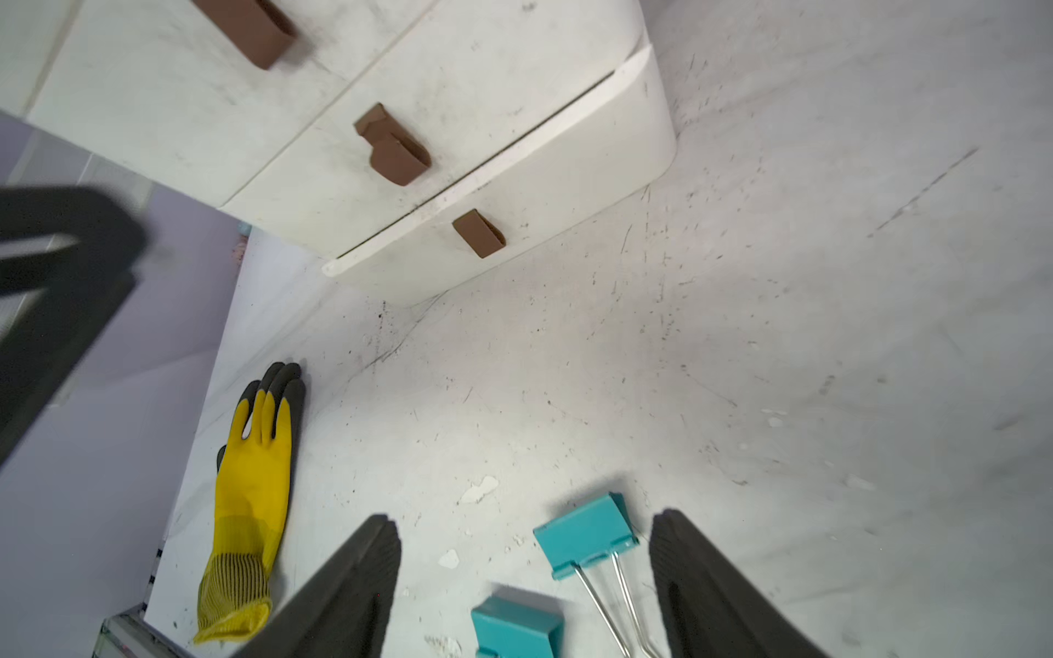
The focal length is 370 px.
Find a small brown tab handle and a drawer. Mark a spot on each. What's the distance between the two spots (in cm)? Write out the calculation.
Small brown tab handle: pixel (400, 158), depth ≈ 20.8 cm
Drawer: pixel (488, 67), depth ≈ 18.4 cm
Offset across the image ≈ 6.1 cm
Depth offset = 20.8 - 18.4 = 2.4 cm
Straight-line distance = √(offset across the image² + depth offset²) = √(6.1² + 2.4²) = 6.6 cm
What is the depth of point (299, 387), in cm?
40.3
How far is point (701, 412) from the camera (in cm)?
19.8
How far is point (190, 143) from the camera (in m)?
0.189
